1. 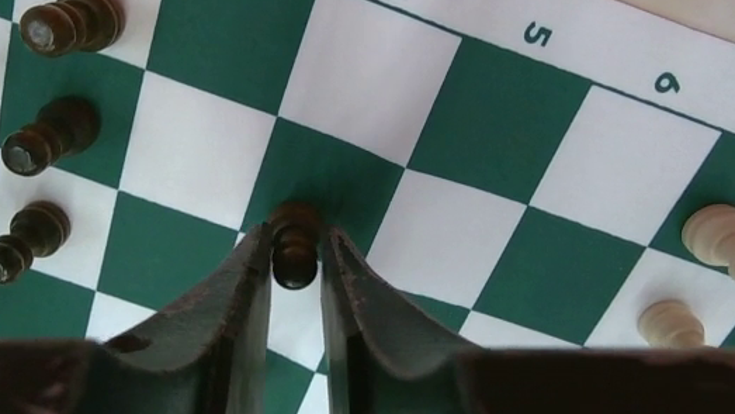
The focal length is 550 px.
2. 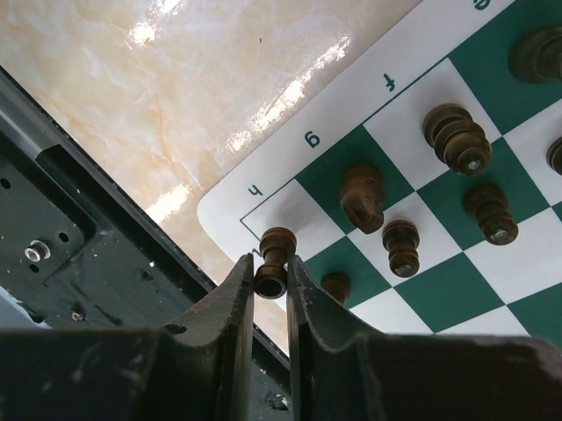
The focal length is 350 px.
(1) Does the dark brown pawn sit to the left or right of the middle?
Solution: right
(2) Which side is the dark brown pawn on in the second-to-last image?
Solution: left
